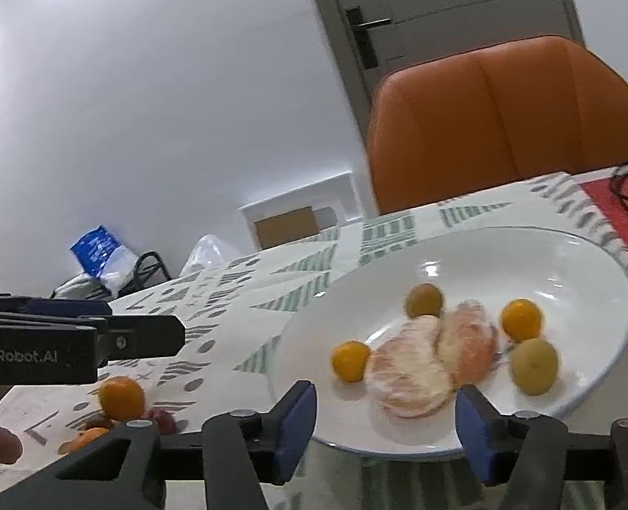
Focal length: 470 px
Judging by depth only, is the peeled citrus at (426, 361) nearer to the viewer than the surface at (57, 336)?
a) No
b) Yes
a)
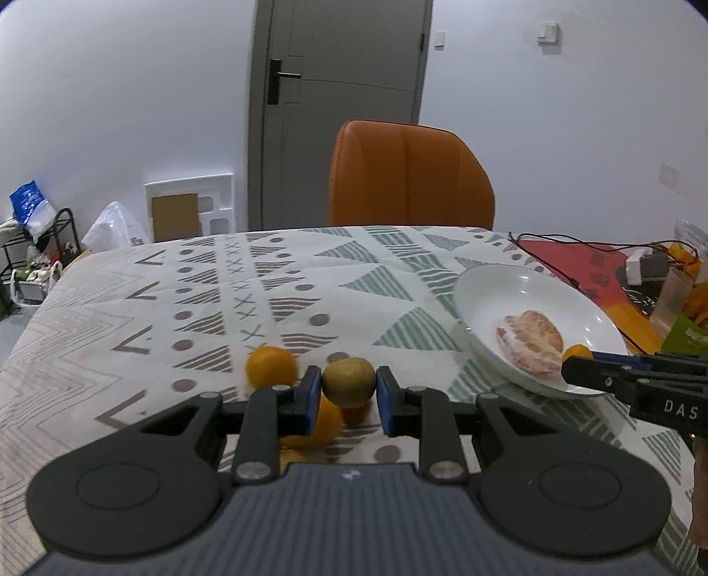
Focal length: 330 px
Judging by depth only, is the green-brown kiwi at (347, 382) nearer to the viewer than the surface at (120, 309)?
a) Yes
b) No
a)
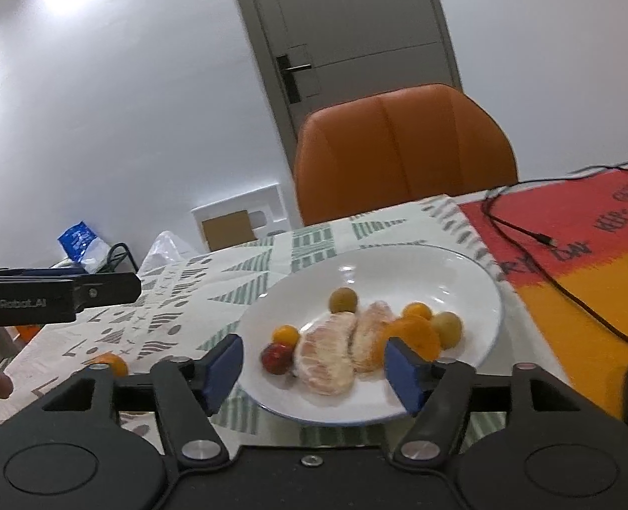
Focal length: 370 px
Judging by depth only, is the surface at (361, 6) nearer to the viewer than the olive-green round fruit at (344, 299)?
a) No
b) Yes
a)
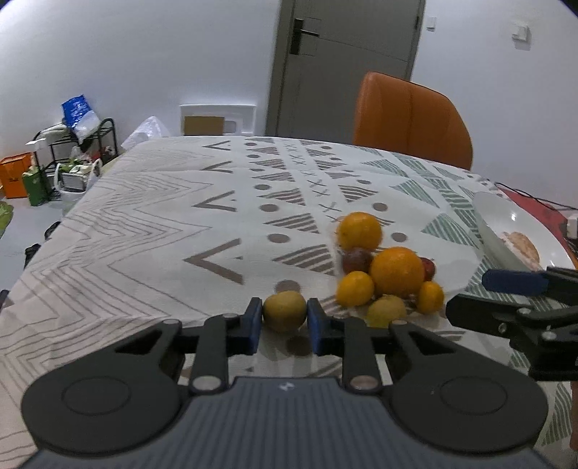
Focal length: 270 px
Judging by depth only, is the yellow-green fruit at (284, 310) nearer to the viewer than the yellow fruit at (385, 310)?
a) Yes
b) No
a)
